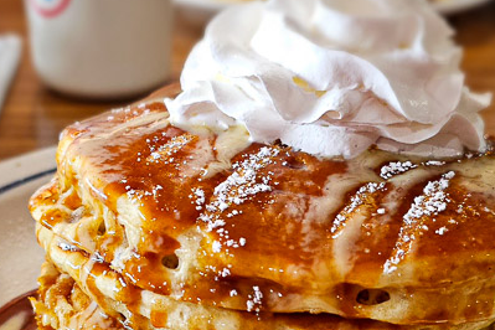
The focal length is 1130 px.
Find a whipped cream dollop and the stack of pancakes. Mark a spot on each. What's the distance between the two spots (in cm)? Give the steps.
Whipped cream dollop: pixel (336, 70), depth ≈ 30.4 cm
Stack of pancakes: pixel (303, 292), depth ≈ 26.1 cm
Gap in the image plane ≈ 5.9 cm
Depth gap = 30.4 - 26.1 = 4.3 cm
Straight-line distance = √(gap in the image plane² + depth gap²) = √(5.9² + 4.3²) = 7.3 cm
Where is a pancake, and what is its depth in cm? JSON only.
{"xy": [314, 222], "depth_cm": 26.4}
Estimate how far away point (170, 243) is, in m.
0.266
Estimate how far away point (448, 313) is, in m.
0.265
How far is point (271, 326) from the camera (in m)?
0.268
